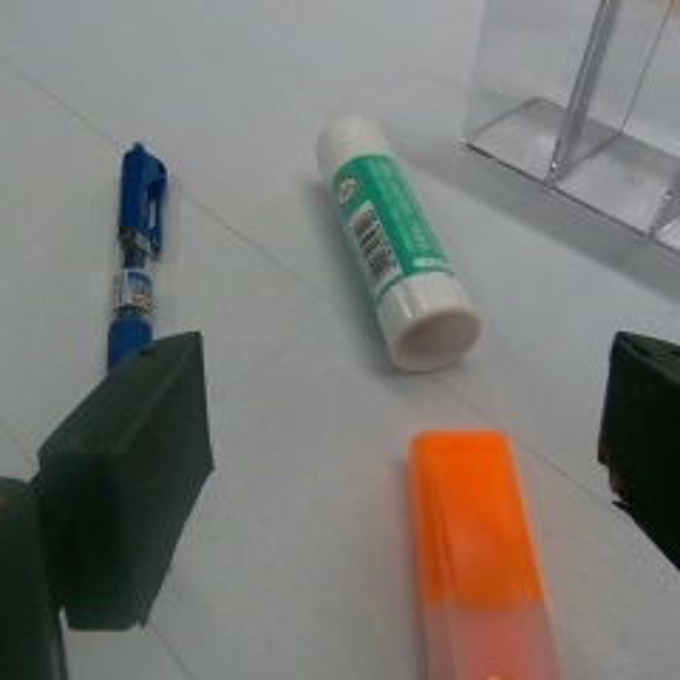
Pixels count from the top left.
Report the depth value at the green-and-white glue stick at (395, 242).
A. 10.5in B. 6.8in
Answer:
B. 6.8in
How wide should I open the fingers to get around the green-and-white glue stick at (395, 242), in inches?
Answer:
0.9in
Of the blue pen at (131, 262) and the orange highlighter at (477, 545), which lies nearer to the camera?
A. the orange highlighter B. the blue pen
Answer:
A. the orange highlighter
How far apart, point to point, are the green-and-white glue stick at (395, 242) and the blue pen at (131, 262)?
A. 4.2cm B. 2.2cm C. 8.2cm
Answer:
C. 8.2cm
